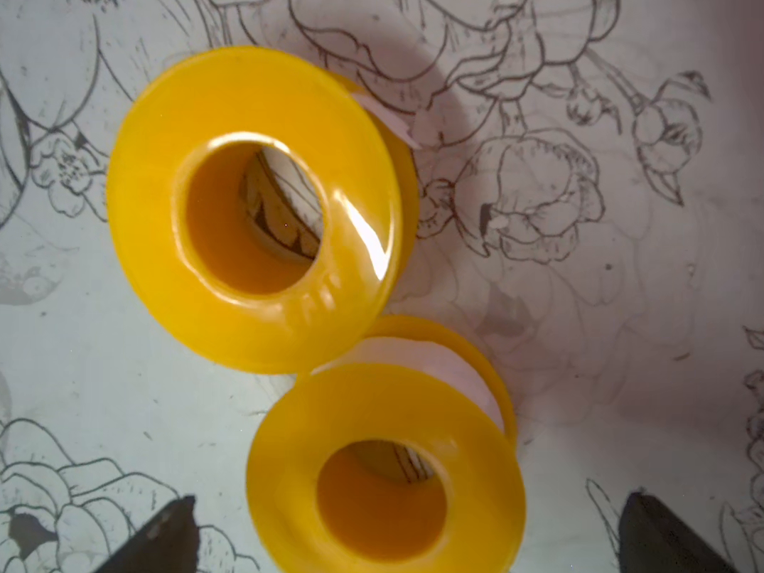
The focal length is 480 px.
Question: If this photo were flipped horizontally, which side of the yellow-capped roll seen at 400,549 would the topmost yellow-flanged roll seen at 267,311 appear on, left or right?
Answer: Right.

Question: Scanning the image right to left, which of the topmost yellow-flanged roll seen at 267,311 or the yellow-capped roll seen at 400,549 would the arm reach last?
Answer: The topmost yellow-flanged roll.

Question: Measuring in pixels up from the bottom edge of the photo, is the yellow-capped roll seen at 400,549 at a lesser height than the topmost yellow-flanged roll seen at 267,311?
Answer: Yes.

